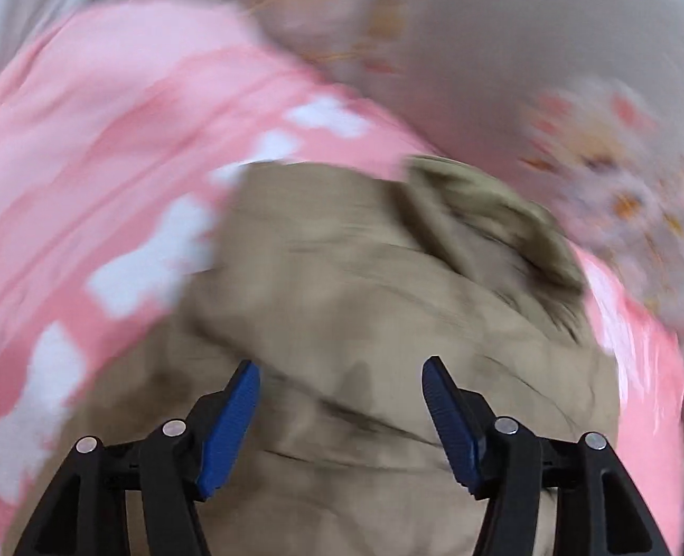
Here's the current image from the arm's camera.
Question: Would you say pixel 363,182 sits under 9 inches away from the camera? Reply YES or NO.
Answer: NO

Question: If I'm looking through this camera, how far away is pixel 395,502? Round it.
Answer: 6 inches.

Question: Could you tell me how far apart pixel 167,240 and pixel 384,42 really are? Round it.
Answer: Around 14 inches.

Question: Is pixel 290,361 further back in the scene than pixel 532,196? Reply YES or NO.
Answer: NO

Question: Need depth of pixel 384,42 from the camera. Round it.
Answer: It's about 14 inches away.

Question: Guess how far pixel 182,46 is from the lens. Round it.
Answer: Close to 12 inches.

